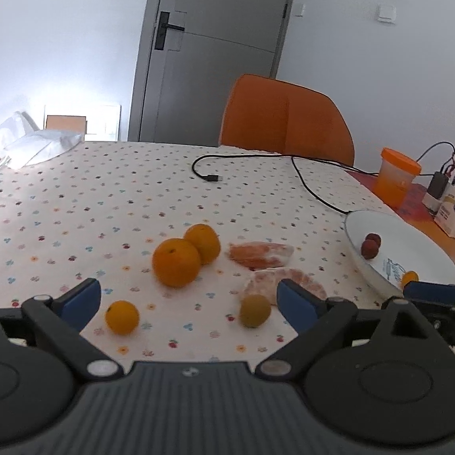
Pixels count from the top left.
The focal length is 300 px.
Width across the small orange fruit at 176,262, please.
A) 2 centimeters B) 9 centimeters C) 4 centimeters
C)
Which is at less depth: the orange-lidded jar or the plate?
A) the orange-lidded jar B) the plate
B)
